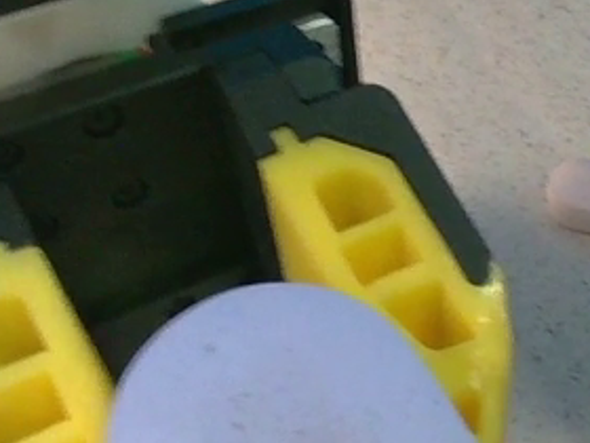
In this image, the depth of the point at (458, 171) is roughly 515mm.
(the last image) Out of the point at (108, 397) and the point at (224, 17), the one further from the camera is the point at (224, 17).
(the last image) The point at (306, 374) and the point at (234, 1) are 84mm apart.
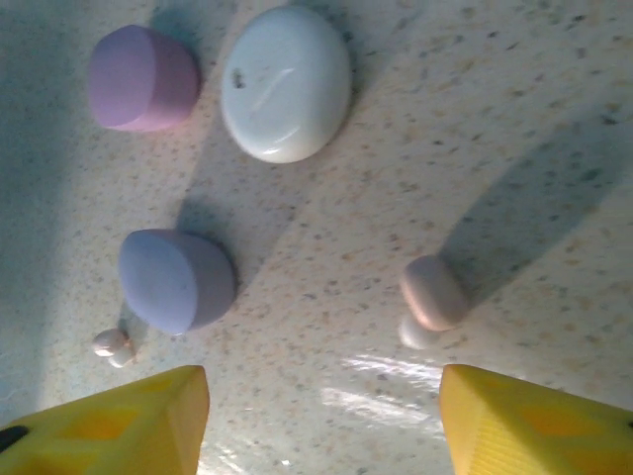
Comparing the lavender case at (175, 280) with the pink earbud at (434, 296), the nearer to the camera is the pink earbud.
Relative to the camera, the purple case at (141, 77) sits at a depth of 155mm.
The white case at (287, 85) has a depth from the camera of 117mm.
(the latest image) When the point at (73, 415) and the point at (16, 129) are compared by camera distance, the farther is the point at (16, 129).
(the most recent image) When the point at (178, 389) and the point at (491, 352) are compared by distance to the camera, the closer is the point at (178, 389).
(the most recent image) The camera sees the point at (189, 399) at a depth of 81mm.
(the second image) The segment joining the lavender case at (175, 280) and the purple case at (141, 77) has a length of 83mm.
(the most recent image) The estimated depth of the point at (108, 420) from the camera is 71mm.
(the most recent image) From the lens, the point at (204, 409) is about 91mm away.
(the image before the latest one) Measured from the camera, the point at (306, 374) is 99mm away.
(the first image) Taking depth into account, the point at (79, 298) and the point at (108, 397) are 52mm apart.
